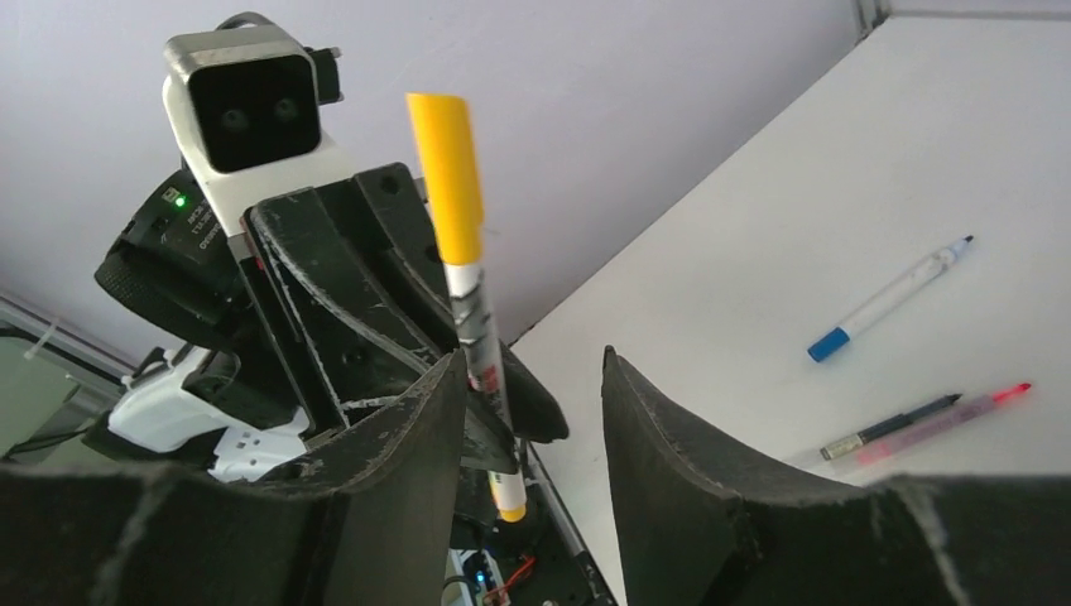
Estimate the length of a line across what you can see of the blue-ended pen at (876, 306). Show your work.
Physical size ≈ 16.9 cm
Edges: (811, 355), (973, 236)
Apparent size = sqrt((973 - 811)^2 + (355 - 236)^2) = 201 px
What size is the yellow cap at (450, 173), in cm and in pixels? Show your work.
Physical size ≈ 4.0 cm
Edges: (435, 95), (469, 263)
Apparent size = sqrt((469 - 435)^2 + (263 - 95)^2) = 171 px
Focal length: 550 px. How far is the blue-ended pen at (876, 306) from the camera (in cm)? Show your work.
Depth = focal length * physical size / apparent size = 550 * 16.9 / 201 = 46.2 cm
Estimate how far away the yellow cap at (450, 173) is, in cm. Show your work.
Depth = focal length * physical size / apparent size = 550 * 4.0 / 171 = 12.9 cm
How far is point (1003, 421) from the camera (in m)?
0.370
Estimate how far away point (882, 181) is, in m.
0.556
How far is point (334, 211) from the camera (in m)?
0.201
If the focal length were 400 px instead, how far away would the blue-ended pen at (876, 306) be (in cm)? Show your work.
Depth = focal length * physical size / apparent size = 400 * 16.9 / 201 = 33.6 cm
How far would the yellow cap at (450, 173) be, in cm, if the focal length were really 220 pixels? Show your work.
Depth = focal length * physical size / apparent size = 220 * 4.0 / 171 = 5.1 cm
